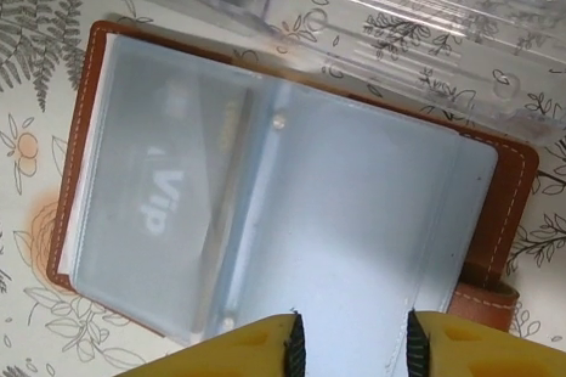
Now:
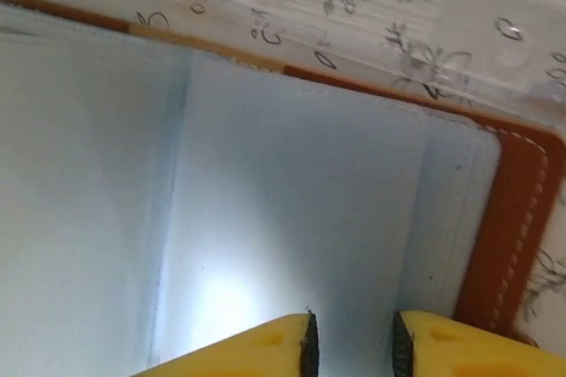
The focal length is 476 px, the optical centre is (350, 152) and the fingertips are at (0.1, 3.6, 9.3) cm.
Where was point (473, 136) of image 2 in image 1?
[476, 145]
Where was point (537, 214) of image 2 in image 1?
[517, 200]
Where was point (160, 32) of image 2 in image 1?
[252, 65]
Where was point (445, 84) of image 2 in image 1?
[458, 110]
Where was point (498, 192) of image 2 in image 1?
[492, 185]
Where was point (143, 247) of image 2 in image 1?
[227, 229]
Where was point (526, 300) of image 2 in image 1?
[509, 260]
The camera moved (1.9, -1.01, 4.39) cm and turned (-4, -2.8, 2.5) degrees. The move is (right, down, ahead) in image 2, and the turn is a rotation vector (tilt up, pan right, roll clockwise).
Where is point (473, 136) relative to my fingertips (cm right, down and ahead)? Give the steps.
Match in image 1: (476, 145)
Lens distortion: small
Without the rotation = (476, 145) rotated by (4, 2.8, -2.5) degrees = (501, 105)
Disparity in y = 105 − 136 = -31 px
Pixels from centre = 105 − 152 = -47 px
Depth = (focal length × move down − pixels from centre × move ahead) ÷ disparity = (476 × (-1.01) − (-47) × 4.39) ÷ (-31) = (-480.76 − (-206.33)) ÷ (-31) = -274.43 ÷ (-31) = 8.9 cm
Right of the camera = (x − centre x) × depth ÷ focal length = (473 − 350) × 8.9 ÷ 476 = 2.3 cm
Down from the camera = (y − centre y) × depth ÷ focal length = (136 − 152) × 8.9 ÷ 476 = -0.3 cm
Offset = (right, down, depth) − fingertips = (2.3, -0.3, 8.9) − (0.1, 3.6, 9.3) = (2.2, -3.9, -0.4) cm
Between the fingers? no
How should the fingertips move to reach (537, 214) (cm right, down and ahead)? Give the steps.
Match in image 1: (517, 200)
Lens distortion: small
Without the rotation = (517, 200) rotated by (4, 2.8, -2.5) degrees = (544, 159)
Disparity in y = 159 − 214 = -55 px
Pixels from centre = 159 − 152 = 7 px
Depth = (focal length × move down − pixels from centre × move ahead) ÷ disparity = (476 × (-1.01) − 7 × 4.39) ÷ (-55) = (-480.76 − 30.73) ÷ (-55) = -511.49 ÷ (-55) = 9.3 cm
Right of the camera = (x − centre x) × depth ÷ focal length = (537 − 350) × 9.3 ÷ 476 = 3.7 cm
Down from the camera = (y − centre y) × depth ÷ focal length = (214 − 152) × 9.3 ÷ 476 = 1.2 cm
Offset = (right, down, depth) − fingertips = (3.7, 1.2, 9.3) − (0.1, 3.6, 9.3) = (3.6, -2.4, 0.0) cm
Between the fingers? no
